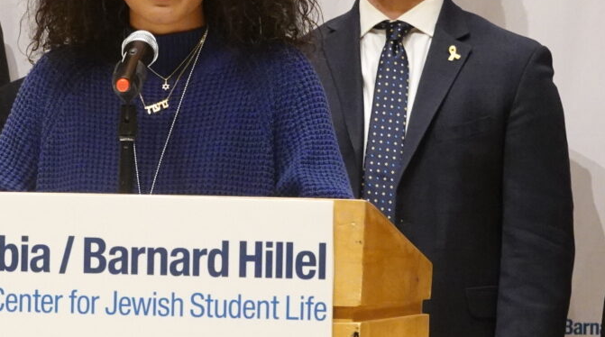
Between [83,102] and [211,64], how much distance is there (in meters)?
0.22

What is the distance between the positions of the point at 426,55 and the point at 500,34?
18 centimetres

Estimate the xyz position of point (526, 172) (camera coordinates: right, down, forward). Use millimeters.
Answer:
(487, 8, 3042)

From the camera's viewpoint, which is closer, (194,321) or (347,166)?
(194,321)

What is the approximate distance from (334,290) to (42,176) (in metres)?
0.74

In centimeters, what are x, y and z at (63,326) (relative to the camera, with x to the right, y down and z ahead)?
(-29, 19, 164)

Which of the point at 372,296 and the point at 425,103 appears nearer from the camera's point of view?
the point at 372,296

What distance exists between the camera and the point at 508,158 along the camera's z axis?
307 centimetres

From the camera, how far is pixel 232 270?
5.33 feet

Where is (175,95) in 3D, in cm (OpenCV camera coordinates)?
(-21, -12, 220)

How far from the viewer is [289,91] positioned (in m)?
2.20

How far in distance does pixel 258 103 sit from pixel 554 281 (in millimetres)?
1067

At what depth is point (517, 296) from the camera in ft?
9.75

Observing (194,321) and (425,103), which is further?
(425,103)

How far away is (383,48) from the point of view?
3196 millimetres

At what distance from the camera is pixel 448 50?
313 centimetres

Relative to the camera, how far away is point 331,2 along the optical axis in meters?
3.86

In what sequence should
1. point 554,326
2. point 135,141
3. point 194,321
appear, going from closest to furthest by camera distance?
point 194,321 → point 135,141 → point 554,326

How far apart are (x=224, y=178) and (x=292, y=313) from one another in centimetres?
56

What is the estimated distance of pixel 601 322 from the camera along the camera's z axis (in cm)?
341

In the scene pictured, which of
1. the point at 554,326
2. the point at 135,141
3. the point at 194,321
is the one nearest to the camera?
the point at 194,321

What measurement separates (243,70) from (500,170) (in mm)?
1037

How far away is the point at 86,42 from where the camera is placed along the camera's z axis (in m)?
2.29
